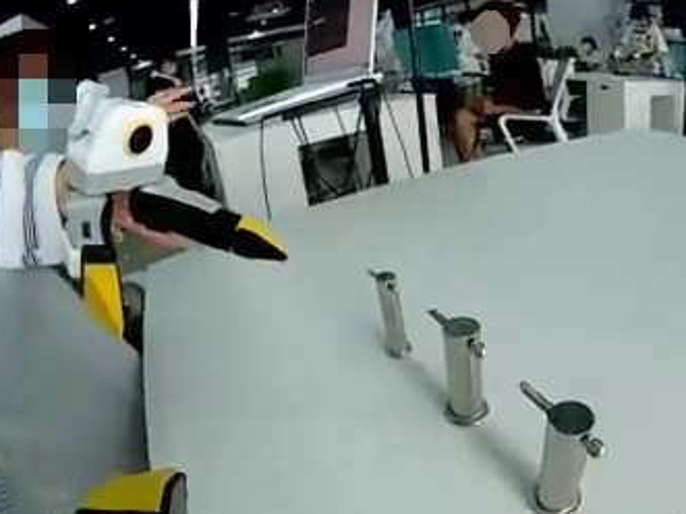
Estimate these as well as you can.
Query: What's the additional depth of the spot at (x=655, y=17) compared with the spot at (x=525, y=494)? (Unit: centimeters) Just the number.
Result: 300.2
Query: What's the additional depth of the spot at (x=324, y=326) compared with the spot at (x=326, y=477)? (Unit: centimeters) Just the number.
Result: 14.4
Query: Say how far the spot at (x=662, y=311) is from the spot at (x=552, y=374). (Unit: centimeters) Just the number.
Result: 12.2
